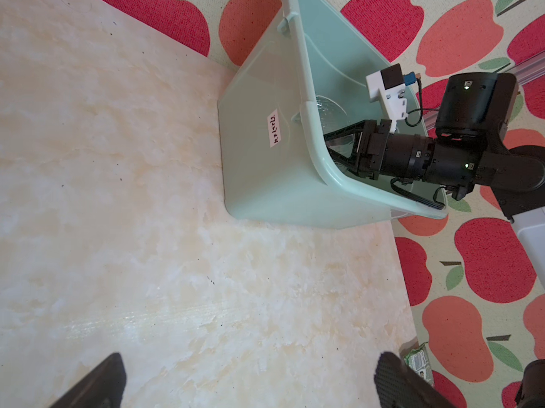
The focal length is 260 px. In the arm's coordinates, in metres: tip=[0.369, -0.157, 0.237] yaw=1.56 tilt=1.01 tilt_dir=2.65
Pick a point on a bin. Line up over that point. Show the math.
Bin: at (268, 182)
Going straight down, the gripper lands at: (115, 344)
Gap right in the picture ≈ 0.114 m
Gap up in the picture ≈ 0.162 m
Picture right, in the arm's axes = (cos(yaw), sin(yaw)) = (cos(1.56), sin(1.56)) = (0.011, 1.000)
Picture up, in the arm's axes = (-sin(yaw), cos(yaw)) = (-1.000, 0.011)
Move = gap right × picture right + gap up × picture up = 0.114 × (0.011, 1.000) + 0.162 × (-1.000, 0.011) = (-0.161, 0.116) m
Target = tip + move = (0.369, -0.157) + (-0.161, 0.116) = (0.208, -0.041) m
Length of the move = √((-0.161)² + 0.116²) = 0.198 m
Lined up to begin with (within 0.02 m)? 0.198 ≥ 0.02, so no
